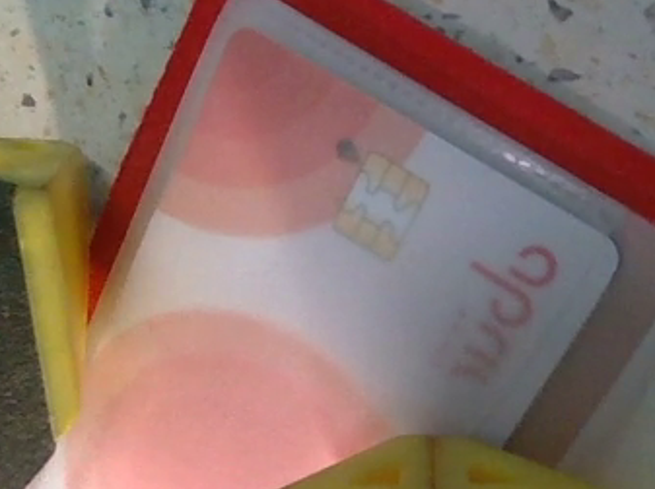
Query: In this picture, how far from the camera is the white credit card seen at (364, 284)? Tell me briefly.
Result: Roughly 99 millimetres from the viewpoint.
Query: Roughly how far is the white credit card seen at (364, 284) from point (521, 12) in the actual scene? Tell me briefly.
Result: 39 millimetres or so.
Query: From the camera, how far is point (599, 132)? Tell me briefly.
Result: 83 millimetres or so.
Query: In the actual world, point (413, 53) is how far from point (451, 466)? Tell me briefly.
Result: Close to 48 millimetres.
Query: distance from camera to point (521, 12)? Tell me briefly.
Result: Maybe 87 millimetres.
Query: please estimate depth for point (451, 466)
Tell me briefly.
Result: 81 millimetres, roughly.
Query: depth from camera for point (413, 53)
Tell me briefly.
Result: 92 millimetres, roughly.
Query: In this image, is point (32, 381) over 180 millimetres away from the camera? (yes/no)
Result: no
